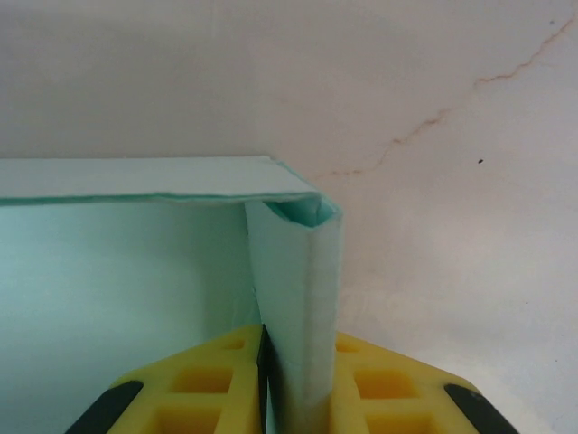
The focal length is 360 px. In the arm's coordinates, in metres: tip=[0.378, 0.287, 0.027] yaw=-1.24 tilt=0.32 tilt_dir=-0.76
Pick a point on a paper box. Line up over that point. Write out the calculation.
Paper box: pixel (135, 259)
Where the gripper would land: (282, 322)
Offset right in the image ≈ -0.037 m
Offset up in the image ≈ 0.024 m
Image right, in the arm's axes = (cos(yaw), sin(yaw)) = (cos(-1.24), sin(-1.24)) = (0.325, -0.946)
Image up, in the arm's axes = (-sin(yaw), cos(yaw)) = (0.946, 0.325)
Move = offset right * image right + offset up * image up = -0.037 * (0.325, -0.946) + 0.024 * (0.946, 0.325) = (0.011, 0.043) m
Goal = tip + move = (0.378, 0.287) + (0.011, 0.043) = (0.389, 0.330) m
Distance to move = sqrt(0.011^2 + 0.043^2) = 0.044 m
Lined up before moving (within 0.02 m)? 0.044 >= 0.02, so no
